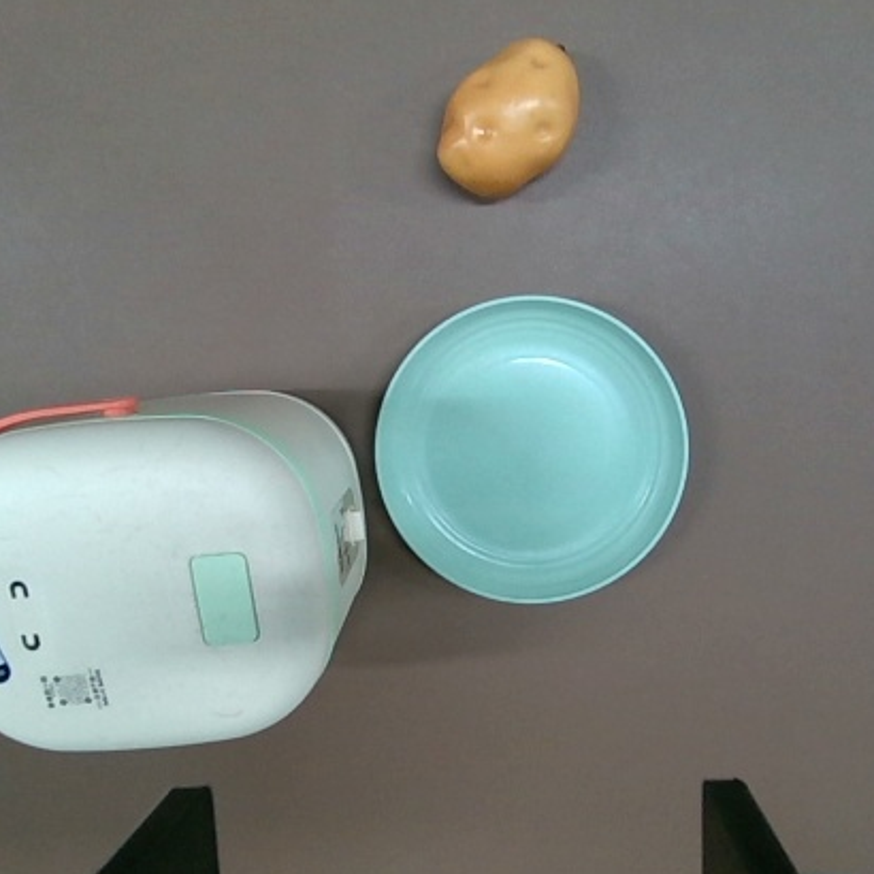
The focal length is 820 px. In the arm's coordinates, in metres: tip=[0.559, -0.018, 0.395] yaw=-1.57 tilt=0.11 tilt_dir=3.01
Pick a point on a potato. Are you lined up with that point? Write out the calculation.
Potato: pixel (512, 120)
Where the gripper would land: (514, 431)
Error right in the picture ≈ 0.004 m
Error up in the picture ≈ 0.181 m
Picture right, in the arm's axes = (cos(yaw), sin(yaw)) = (cos(-1.57), sin(-1.57)) = (0.001, -1.000)
Picture up, in the arm's axes = (-sin(yaw), cos(yaw)) = (1.000, 0.001)
Move = error right × picture right + error up × picture up = 0.004 × (0.001, -1.000) + 0.181 × (1.000, 0.001) = (0.181, -0.004) m
Goal = tip + move = (0.559, -0.018) + (0.181, -0.004) = (0.740, -0.022) m
Distance to move = √(0.181² + (-0.004)²) = 0.181 m
Lined up (within 0.02 m)? 0.181 ≥ 0.02, so no
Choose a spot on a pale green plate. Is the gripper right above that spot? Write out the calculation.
Pale green plate: pixel (529, 448)
Where the gripper would land: (514, 431)
Error right in the picture ≈ 0.010 m
Error up in the picture ≈ -0.012 m
Picture right, in the arm's axes = (cos(yaw), sin(yaw)) = (cos(-1.57), sin(-1.57)) = (0.001, -1.000)
Picture up, in the arm's axes = (-sin(yaw), cos(yaw)) = (1.000, 0.001)
Move = error right × picture right + error up × picture up = 0.010 × (0.001, -1.000) + (-0.012) × (1.000, 0.001) = (-0.012, -0.010) m
Goal = tip + move = (0.559, -0.018) + (-0.012, -0.010) = (0.547, -0.028) m
Distance to move = √((-0.012)² + (-0.010)²) = 0.016 m
Lined up (within 0.02 m)? 0.016 < 0.02, so yes
